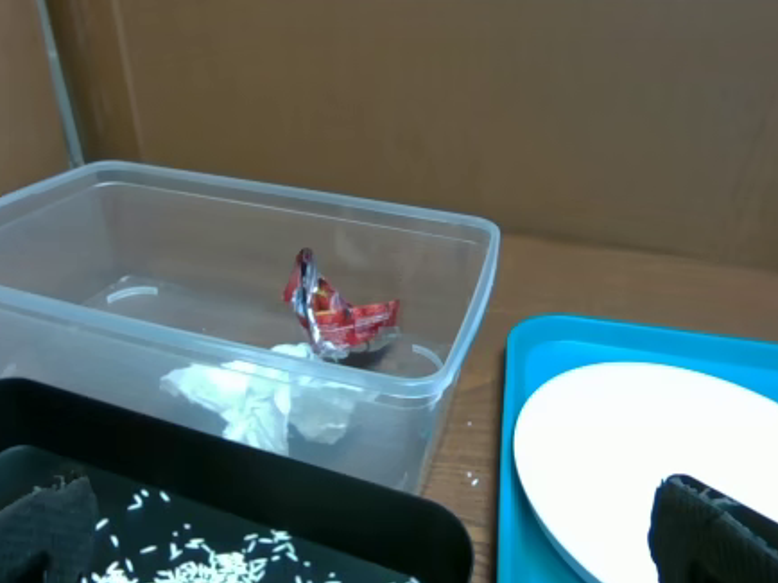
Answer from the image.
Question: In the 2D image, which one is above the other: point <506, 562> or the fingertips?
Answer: the fingertips

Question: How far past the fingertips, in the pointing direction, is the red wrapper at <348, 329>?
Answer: 23 centimetres

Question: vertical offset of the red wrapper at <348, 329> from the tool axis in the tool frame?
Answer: 10 centimetres down

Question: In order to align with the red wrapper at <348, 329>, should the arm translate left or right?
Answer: left

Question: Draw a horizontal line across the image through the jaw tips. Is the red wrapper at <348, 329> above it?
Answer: yes

